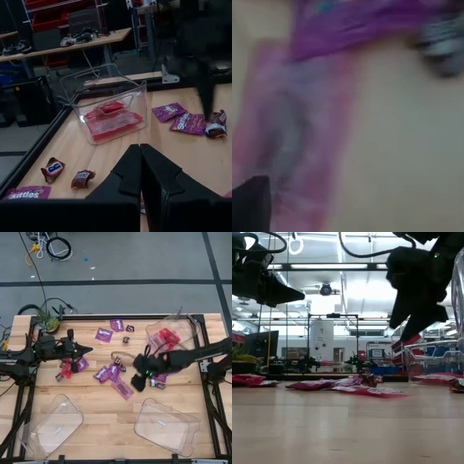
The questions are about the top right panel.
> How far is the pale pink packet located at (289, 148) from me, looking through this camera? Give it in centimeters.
The depth is 21.8 centimeters.
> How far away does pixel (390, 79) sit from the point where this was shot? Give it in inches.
Roughly 8.5 inches.
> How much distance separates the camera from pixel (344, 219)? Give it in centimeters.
About 20.6 centimeters.
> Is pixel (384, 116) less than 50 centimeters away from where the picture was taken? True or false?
true
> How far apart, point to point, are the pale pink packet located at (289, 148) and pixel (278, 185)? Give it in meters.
The distance is about 0.020 meters.
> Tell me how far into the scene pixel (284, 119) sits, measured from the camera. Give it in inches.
The depth is 8.7 inches.
